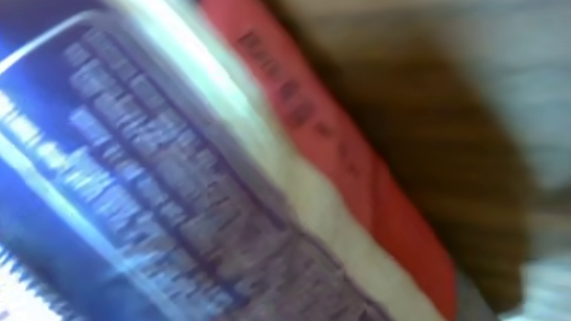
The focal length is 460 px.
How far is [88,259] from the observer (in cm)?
6.9

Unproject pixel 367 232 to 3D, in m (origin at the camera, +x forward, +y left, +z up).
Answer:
(0.076, -0.014, -0.012)

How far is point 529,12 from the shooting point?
71mm

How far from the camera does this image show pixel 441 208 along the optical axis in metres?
0.101

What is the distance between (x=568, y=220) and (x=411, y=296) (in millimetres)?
38

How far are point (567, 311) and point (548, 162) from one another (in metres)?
0.044

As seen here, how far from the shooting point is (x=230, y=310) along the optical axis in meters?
0.068

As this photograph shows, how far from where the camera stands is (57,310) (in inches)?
3.13

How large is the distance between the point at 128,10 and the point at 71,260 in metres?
0.038

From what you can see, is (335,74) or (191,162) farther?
(335,74)

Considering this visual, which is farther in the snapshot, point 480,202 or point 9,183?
point 480,202

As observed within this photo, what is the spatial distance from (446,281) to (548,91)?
0.038 meters

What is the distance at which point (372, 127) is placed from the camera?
0.095 meters

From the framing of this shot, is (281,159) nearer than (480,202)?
Yes

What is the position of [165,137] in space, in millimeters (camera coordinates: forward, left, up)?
(64, 16, 3)

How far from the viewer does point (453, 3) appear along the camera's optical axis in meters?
0.075

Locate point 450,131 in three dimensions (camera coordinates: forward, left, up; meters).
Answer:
(0.088, -0.032, 0.005)

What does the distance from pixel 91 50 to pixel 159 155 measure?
16 millimetres

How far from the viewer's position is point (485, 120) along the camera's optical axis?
0.275 ft

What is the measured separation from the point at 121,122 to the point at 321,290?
0.124 feet

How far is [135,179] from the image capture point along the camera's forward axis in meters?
0.064
